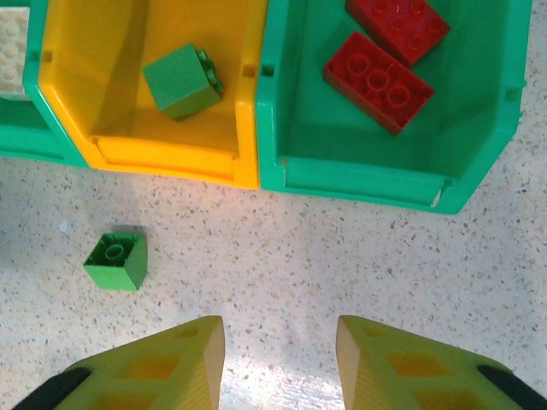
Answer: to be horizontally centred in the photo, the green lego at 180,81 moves right.
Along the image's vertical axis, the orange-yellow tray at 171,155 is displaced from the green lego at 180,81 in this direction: down.
